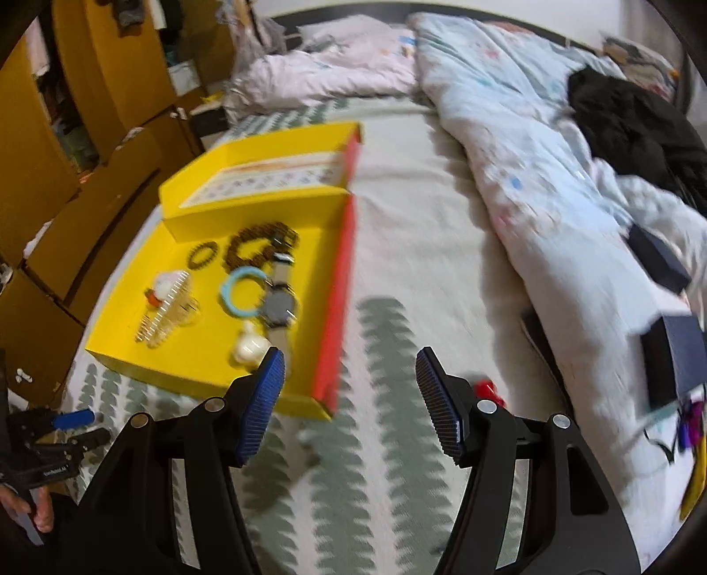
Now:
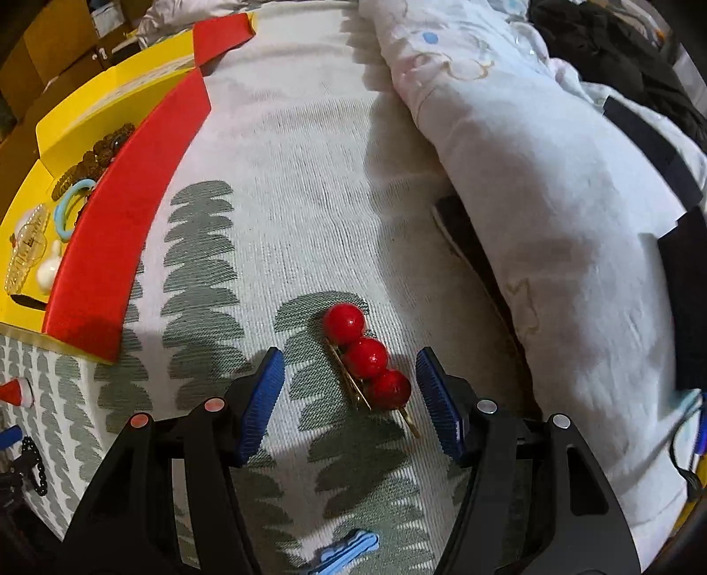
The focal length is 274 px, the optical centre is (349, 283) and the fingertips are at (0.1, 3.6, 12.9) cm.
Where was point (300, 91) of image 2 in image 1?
[426, 222]
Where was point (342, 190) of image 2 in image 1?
[470, 310]
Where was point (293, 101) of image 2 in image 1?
[424, 232]
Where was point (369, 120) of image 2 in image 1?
[480, 257]
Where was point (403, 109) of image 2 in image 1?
[501, 247]
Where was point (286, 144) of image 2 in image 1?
[430, 273]
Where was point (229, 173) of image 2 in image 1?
[395, 291]
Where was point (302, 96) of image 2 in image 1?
[429, 227]
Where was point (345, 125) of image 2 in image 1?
[466, 260]
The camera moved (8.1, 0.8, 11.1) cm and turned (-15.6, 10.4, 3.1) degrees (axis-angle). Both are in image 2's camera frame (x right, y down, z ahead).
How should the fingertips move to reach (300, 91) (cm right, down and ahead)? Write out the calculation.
In image 1: (426, 222)
Lens distortion: too large to triangulate
Estimated depth ~ 21.0 cm
Right of the camera ~ -4.6 cm
Down from the camera ~ -18.2 cm
From the fingertips = (right, down, depth) - fingertips = (-4.6, -18.2, 21.0) - (0.1, 3.6, 12.9) = (-4.7, -21.8, 8.1) cm
Between the fingers? no
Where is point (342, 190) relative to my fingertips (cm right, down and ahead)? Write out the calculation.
In image 1: (470, 310)
Lens distortion: too large to triangulate
Estimated depth ~ 17.3 cm
Right of the camera ~ -0.4 cm
Down from the camera ~ -6.1 cm
From the fingertips = (right, down, depth) - fingertips = (-0.4, -6.1, 17.3) - (0.1, 3.6, 12.9) = (-0.5, -9.7, 4.4) cm
Between the fingers? no
